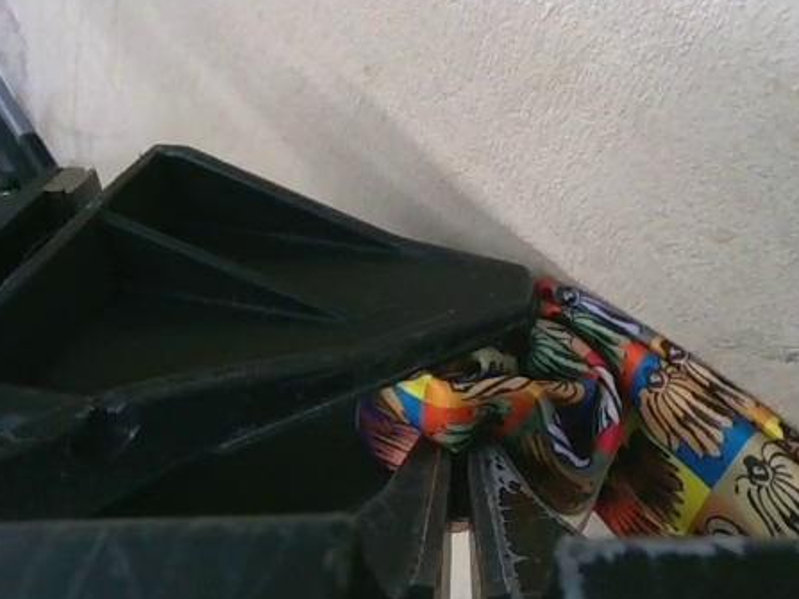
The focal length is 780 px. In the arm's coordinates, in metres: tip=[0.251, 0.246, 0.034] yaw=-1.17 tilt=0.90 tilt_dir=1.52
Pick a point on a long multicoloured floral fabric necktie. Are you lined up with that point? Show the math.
Long multicoloured floral fabric necktie: at (647, 449)
Where the gripper would land if lowered straight down: (565, 381)
Gap right in the picture ≈ 0.026 m
Gap up in the picture ≈ 0.000 m
Picture right, in the arm's axes = (cos(yaw), sin(yaw)) = (cos(-1.17), sin(-1.17)) = (0.390, -0.921)
Picture up, in the arm's axes = (-sin(yaw), cos(yaw)) = (0.921, 0.390)
Move = gap right × picture right + gap up × picture up = 0.026 × (0.390, -0.921) + 0.000 × (0.921, 0.390) = (0.010, -0.024) m
Goal = tip + move = (0.251, 0.246) + (0.010, -0.024) = (0.261, 0.222) m
Length of the move = √(0.010² + (-0.024)²) = 0.026 m
Lined up (within 0.02 m)? 0.026 ≥ 0.02, so no
